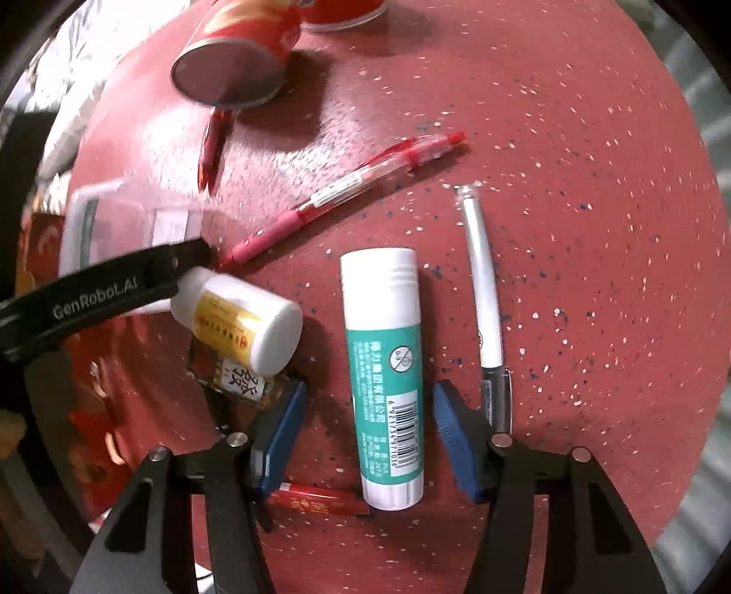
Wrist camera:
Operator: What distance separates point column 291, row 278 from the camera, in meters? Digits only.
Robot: 0.14
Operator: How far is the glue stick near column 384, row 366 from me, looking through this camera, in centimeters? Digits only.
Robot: 10
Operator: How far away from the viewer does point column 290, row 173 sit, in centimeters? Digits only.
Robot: 14
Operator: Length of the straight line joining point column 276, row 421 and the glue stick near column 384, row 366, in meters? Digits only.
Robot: 0.04
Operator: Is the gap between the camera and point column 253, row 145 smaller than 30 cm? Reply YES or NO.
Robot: YES
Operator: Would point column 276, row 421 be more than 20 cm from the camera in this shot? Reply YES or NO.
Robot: NO
